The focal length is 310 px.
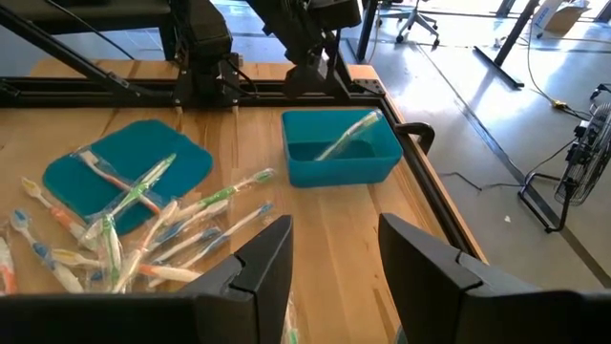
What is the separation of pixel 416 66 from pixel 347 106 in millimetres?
2431

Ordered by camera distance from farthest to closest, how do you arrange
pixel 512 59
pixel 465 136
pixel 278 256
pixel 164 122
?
pixel 512 59 → pixel 465 136 → pixel 164 122 → pixel 278 256

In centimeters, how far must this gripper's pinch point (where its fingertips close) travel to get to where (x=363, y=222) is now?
37.6

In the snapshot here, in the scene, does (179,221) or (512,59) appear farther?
(512,59)

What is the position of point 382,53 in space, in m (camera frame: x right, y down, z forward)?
(0.658, -1.107, 2.890)

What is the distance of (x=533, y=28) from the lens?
3.856 m

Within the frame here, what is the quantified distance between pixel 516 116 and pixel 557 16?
2408 millimetres

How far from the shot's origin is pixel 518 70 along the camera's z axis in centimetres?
298.6

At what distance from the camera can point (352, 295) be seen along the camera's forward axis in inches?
15.47

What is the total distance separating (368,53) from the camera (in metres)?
2.857

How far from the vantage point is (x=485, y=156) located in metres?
2.018

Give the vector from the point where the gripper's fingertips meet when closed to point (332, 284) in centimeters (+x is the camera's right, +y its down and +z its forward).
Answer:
(1.6, 12.7, 29.1)

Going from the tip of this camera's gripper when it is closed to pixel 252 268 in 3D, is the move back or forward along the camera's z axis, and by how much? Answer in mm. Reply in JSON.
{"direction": "back", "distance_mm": 43}

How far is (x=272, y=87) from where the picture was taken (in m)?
0.672

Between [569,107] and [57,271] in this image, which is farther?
[569,107]

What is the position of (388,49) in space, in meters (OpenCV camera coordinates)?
(0.736, -1.192, 2.989)

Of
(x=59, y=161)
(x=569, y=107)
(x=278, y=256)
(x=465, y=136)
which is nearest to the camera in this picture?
(x=278, y=256)

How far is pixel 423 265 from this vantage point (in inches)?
2.84

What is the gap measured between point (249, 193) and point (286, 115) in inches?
5.93

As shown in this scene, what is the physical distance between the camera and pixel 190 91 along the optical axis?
599mm

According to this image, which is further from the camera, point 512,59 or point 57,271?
point 512,59

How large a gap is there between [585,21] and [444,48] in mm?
2769

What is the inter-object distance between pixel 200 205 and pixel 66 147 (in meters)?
0.266

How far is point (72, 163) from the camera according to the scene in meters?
0.477

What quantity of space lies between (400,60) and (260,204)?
2.748m

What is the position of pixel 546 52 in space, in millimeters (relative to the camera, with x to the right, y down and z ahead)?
(2598, -1330, 3393)

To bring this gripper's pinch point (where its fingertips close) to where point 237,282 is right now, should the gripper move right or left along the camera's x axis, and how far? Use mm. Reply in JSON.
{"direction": "left", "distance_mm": 25}
